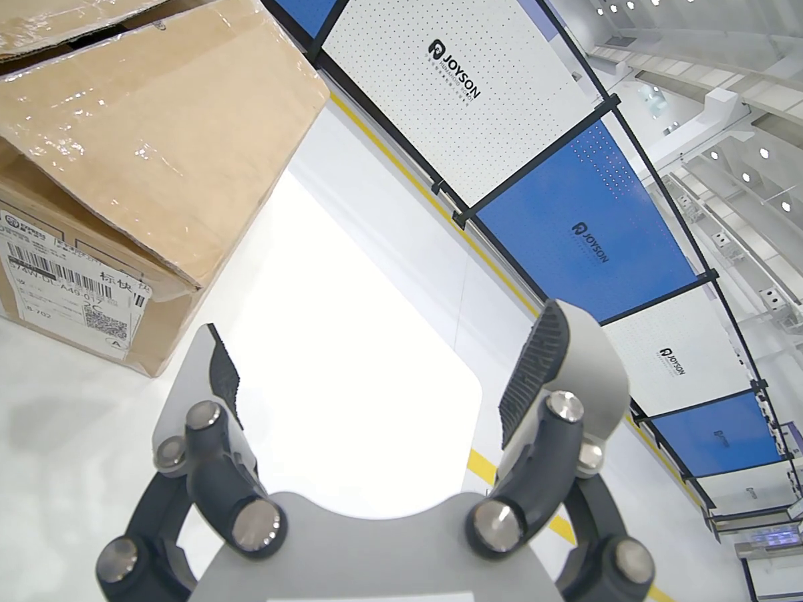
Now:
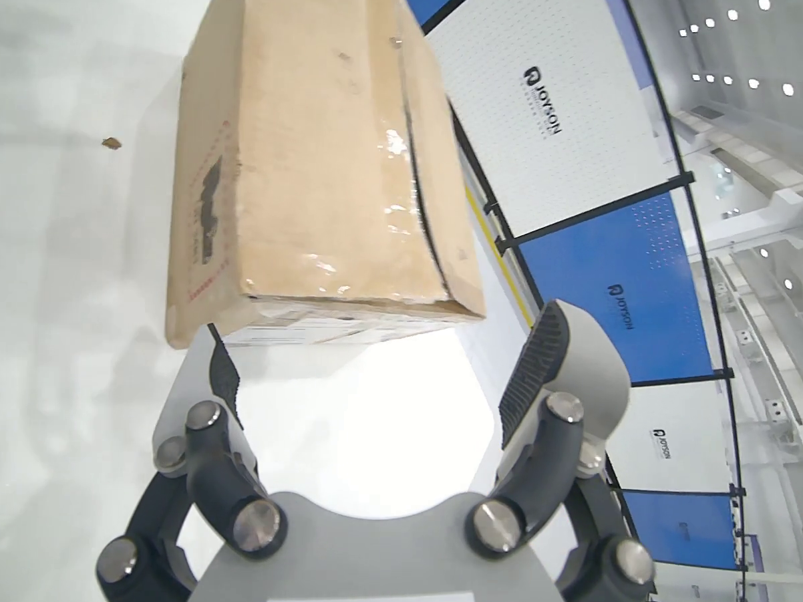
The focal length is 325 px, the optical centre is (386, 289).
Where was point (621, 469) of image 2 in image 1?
[641, 396]
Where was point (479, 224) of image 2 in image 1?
[433, 206]
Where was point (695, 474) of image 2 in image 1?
[713, 381]
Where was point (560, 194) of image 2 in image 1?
[501, 154]
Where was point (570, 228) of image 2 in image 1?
[520, 184]
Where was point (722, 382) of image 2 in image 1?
[710, 285]
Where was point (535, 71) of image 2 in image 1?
[438, 43]
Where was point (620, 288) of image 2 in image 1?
[584, 226]
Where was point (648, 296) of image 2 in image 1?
[613, 225]
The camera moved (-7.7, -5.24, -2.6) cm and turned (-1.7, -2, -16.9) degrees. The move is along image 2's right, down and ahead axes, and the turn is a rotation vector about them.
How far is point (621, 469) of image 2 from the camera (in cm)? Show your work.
Match in image 1: (641, 396)
Lens distortion: too large to triangulate
Depth ~ 284.4 cm
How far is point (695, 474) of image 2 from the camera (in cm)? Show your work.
Match in image 1: (713, 381)
Lens distortion: too large to triangulate
Depth ~ 248.5 cm
